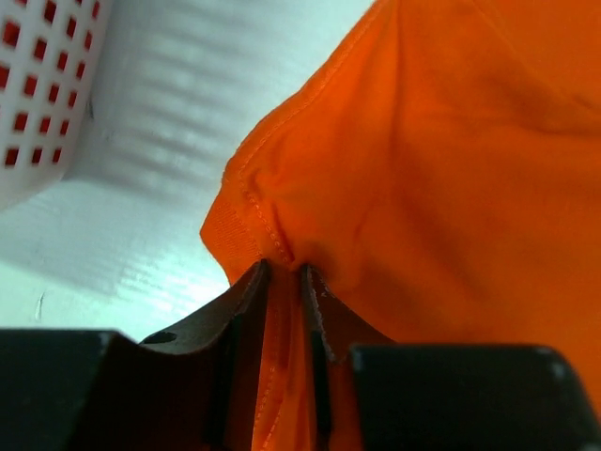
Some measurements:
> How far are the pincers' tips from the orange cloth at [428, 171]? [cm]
My estimate: 6.8 cm.
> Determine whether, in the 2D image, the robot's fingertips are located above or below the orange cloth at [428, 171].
The robot's fingertips appear below the orange cloth at [428, 171] in the 2D image.
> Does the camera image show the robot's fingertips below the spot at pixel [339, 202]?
Yes.
